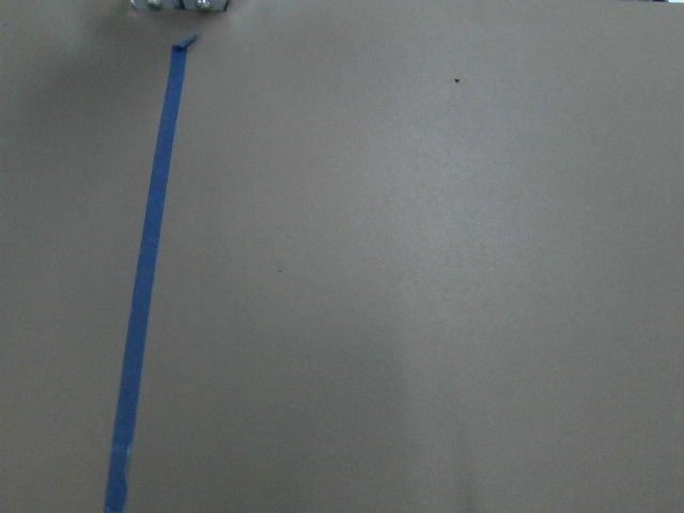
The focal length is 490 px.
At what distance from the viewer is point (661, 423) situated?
0.26 meters

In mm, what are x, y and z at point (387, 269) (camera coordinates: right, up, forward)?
(25, -9, 281)

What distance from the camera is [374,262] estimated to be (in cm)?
28.2

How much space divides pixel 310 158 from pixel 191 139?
0.07 metres

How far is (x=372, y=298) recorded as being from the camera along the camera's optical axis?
0.900 feet

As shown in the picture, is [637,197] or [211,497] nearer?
[211,497]

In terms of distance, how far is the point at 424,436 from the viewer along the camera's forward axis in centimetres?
24.9

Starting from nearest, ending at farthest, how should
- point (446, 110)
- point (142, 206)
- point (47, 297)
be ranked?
point (47, 297) → point (142, 206) → point (446, 110)

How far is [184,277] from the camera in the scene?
0.27 meters

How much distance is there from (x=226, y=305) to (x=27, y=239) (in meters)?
0.12

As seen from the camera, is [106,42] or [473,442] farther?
[106,42]

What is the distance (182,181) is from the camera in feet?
0.97

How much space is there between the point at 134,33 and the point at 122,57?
0.069 ft

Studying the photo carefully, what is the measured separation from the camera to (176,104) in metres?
0.32

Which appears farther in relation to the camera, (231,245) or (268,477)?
(231,245)

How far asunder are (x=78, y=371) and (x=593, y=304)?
28.0 cm

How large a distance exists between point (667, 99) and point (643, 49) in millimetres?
44

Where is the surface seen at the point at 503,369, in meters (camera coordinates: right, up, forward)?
(0.085, -0.061, 0.263)

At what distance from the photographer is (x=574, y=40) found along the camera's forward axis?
351 millimetres

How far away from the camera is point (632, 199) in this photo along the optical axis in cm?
30.5

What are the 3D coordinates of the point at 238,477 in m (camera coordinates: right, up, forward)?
(-0.050, -0.107, 0.238)

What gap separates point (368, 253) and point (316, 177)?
0.06m

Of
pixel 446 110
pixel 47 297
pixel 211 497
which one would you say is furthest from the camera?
pixel 446 110
